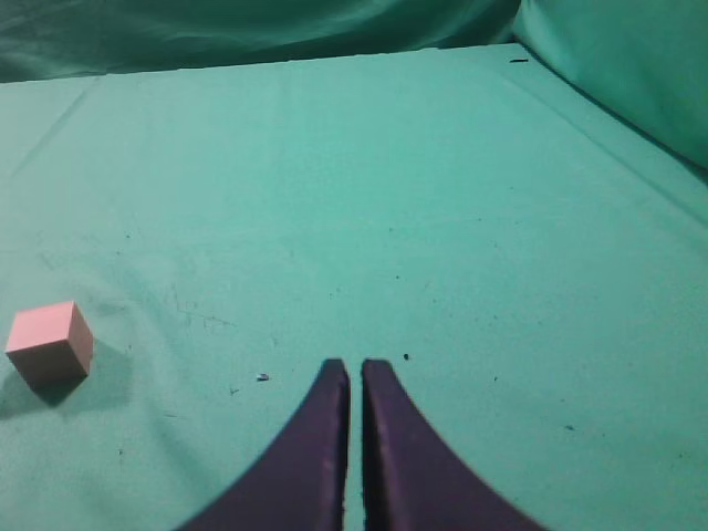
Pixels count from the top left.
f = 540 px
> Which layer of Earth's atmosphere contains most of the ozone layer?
Most of the ozone layer is found in the stratosphere.
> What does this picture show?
A pinkish block sits at the left on a speckled green surface, with two dark gripper fingers reaching in from the bottom.
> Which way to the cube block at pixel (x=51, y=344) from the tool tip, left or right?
left
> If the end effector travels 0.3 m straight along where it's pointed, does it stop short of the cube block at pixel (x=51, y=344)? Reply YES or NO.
NO
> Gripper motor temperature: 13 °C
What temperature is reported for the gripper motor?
The gripper motor temperature is reported as 13 °C.
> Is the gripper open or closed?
Closed, or very nearly so
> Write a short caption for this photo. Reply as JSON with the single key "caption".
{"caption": "A pink block on a green surface, seen from a robot's gripper"}
